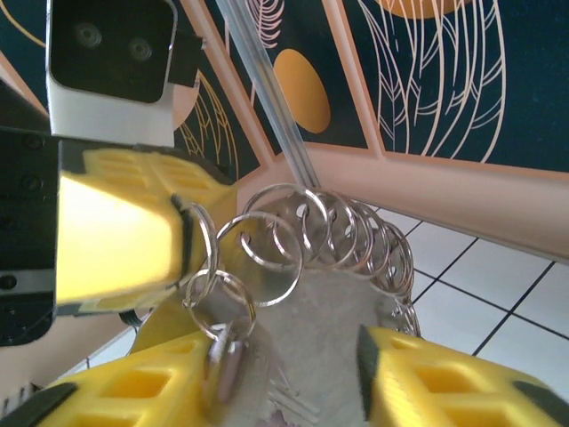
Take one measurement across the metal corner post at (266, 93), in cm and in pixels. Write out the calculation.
True size ≈ 5.3 cm
Opposite edges: (258, 97), (280, 87)
Size in pixels = sqrt((280 - 258)^2 + (97 - 87)^2) = 24 px
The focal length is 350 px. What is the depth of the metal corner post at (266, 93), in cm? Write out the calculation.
Depth = focal length * true size / size in pixels = 350 * 5.3 / 24 = 77.3 cm
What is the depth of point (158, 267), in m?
0.08
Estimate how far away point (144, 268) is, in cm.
8.2
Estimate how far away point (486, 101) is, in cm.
41.9
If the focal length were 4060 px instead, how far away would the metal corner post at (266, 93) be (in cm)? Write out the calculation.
Depth = focal length * true size / size in pixels = 4060 * 5.3 / 24 = 896.6 cm
